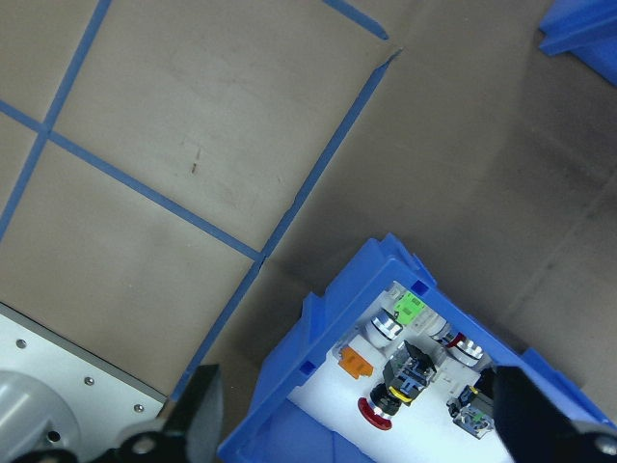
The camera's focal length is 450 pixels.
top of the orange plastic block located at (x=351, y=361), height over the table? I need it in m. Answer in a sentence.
It reaches 0.06 metres.
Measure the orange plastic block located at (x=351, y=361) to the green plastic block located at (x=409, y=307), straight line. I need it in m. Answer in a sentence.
I get 0.07 metres.
